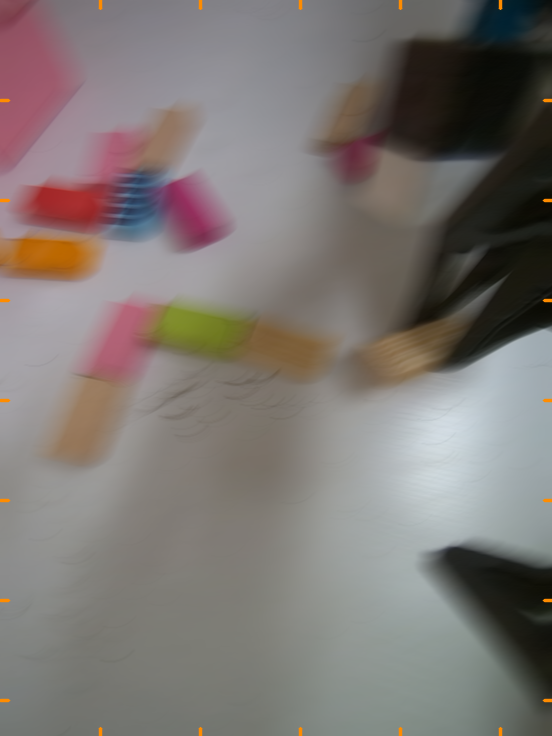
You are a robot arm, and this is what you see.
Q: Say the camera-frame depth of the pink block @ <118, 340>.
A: In this image, the depth of the pink block @ <118, 340> is roughly 223 millimetres.
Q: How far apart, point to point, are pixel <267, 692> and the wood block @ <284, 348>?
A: The estimated distance from the wood block @ <284, 348> to pixel <267, 692> is 207 millimetres.
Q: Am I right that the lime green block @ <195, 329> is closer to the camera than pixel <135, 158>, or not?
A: Yes
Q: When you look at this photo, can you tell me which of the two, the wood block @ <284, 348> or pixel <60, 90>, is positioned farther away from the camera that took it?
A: In this photo, of the wood block @ <284, 348> and pixel <60, 90>, the more distant one is pixel <60, 90>.
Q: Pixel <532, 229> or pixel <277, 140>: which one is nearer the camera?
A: For pixel <532, 229> versus pixel <277, 140>, closer to the camera is pixel <532, 229>.
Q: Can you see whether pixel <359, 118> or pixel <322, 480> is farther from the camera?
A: Between pixel <359, 118> and pixel <322, 480>, the object deeper in the scene is pixel <359, 118>.
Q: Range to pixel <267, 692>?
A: The image puts pixel <267, 692> at a depth of 159 millimetres.
